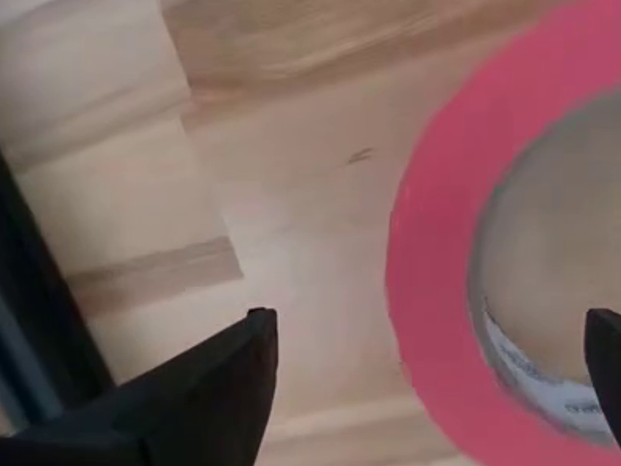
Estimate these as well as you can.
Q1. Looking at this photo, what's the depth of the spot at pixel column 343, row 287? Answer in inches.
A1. 5.5 in

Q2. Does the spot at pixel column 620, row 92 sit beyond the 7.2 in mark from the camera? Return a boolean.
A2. false

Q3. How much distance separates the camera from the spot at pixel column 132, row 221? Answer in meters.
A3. 0.151 m

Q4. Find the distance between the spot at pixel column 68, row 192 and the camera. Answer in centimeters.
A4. 15.4 cm

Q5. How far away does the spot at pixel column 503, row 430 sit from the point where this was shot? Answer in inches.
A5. 4.5 in

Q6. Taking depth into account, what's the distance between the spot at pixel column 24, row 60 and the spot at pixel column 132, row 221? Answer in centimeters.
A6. 4.9 cm

